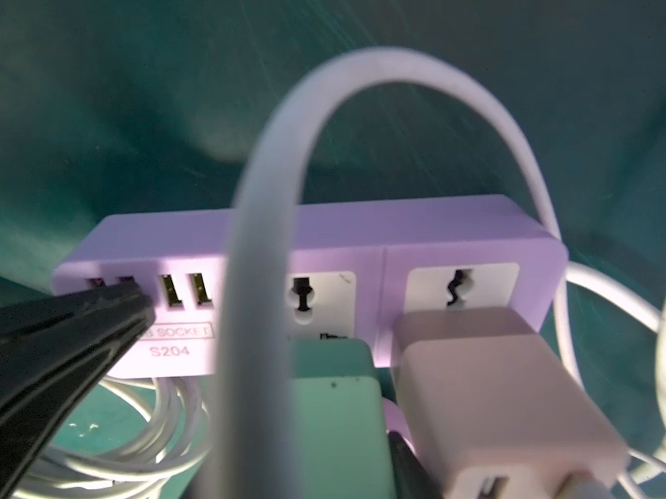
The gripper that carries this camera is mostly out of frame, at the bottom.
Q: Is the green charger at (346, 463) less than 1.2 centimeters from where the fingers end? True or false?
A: False
